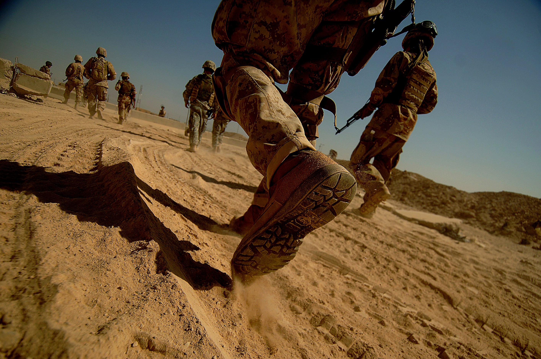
| the soldier @ column 395, row 113 end-to-end length (metres) | 1.74 |
| estimated width of the camouflage jacket @ column 402, row 94 (metres) | 0.53 |
| object width the soldier @ column 395, row 113 (metres) | 0.44 |
